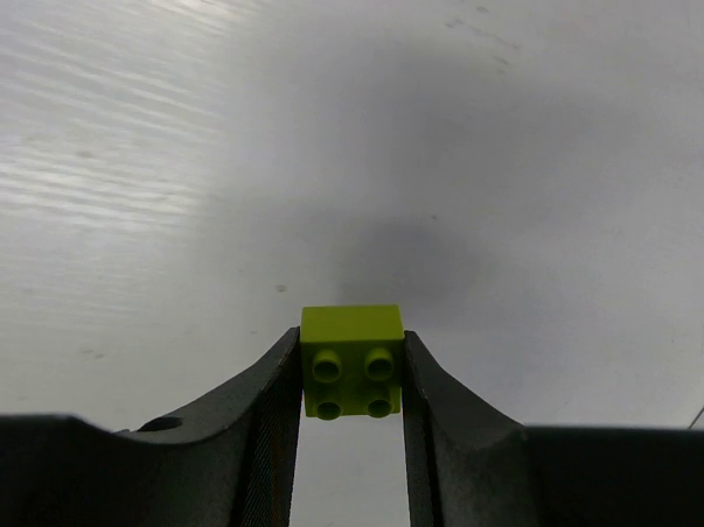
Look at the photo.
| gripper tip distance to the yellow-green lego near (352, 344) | 0.016 m |
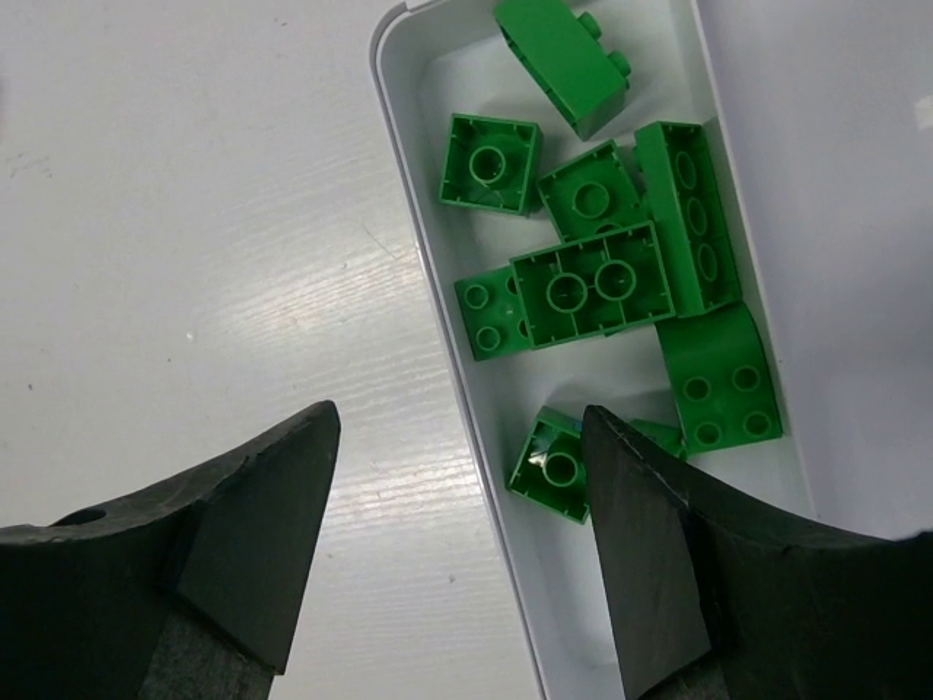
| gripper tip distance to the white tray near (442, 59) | 0.150 m |
